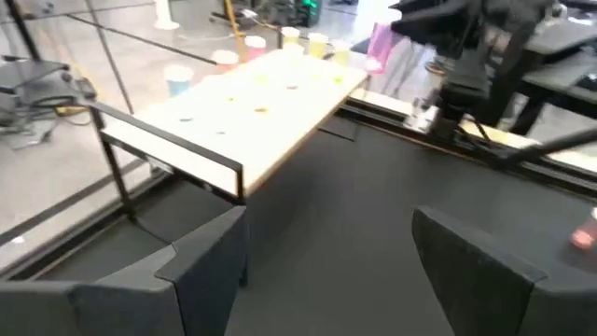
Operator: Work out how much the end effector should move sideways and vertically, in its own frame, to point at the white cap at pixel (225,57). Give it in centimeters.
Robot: 11.3cm to the left, then 6.0cm up.
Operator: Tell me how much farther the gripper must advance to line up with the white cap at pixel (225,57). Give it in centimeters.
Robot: Around 33.4cm.
